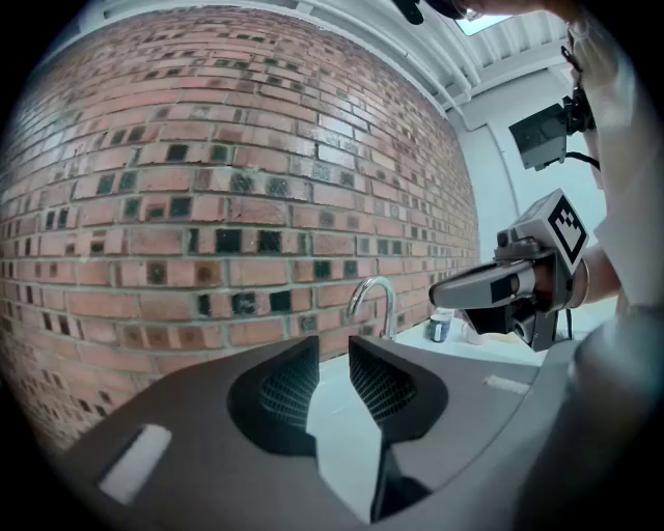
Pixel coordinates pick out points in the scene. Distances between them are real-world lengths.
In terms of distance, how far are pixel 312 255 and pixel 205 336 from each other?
0.277 m

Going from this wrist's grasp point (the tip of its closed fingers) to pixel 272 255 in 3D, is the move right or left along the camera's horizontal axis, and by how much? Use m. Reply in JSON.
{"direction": "left", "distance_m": 0.132}

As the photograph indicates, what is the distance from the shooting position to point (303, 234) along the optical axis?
334mm

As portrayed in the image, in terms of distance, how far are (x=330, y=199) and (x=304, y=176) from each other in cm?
8.2

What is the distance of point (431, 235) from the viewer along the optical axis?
1.975 ft

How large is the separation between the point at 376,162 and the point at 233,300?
0.547 meters

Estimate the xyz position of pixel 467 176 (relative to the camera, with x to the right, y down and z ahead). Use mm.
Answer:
(1168, -758, 1021)

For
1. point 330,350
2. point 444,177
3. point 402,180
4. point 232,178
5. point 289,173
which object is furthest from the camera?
point 444,177

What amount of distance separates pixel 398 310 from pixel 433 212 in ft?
1.546

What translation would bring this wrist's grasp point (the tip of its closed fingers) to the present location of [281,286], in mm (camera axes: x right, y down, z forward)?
(-116, -4, 202)

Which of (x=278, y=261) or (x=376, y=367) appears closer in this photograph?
(x=376, y=367)

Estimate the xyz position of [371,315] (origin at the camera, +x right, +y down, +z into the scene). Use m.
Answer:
(0.110, 0.152, 0.433)

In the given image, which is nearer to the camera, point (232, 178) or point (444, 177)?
point (232, 178)

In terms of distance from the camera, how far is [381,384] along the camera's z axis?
7.2cm

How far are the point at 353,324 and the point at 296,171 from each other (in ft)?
1.328

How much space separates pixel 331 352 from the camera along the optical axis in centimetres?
36.9

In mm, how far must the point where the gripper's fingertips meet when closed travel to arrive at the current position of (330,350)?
308

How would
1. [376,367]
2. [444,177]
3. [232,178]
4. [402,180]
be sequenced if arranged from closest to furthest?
1. [376,367]
2. [232,178]
3. [402,180]
4. [444,177]

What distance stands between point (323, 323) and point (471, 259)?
46.50 inches

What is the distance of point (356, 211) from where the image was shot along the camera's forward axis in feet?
1.326

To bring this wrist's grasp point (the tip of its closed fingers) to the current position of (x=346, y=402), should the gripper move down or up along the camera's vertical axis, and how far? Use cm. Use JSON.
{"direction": "down", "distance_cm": 25.2}

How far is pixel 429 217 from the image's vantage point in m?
0.598

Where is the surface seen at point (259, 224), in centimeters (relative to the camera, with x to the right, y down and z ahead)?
(-14.7, -7.7, 28.9)

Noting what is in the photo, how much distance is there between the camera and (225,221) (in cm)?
25.7

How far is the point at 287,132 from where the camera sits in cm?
30.8

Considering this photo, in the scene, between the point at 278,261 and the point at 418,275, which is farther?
the point at 418,275

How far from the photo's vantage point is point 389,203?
47.2 cm
